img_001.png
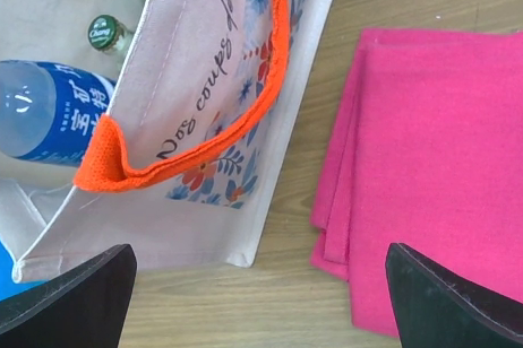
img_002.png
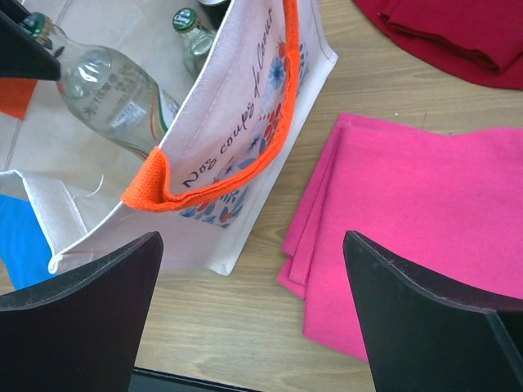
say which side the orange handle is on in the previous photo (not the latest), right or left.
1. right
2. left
2. left
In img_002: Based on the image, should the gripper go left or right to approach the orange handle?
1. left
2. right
1. left
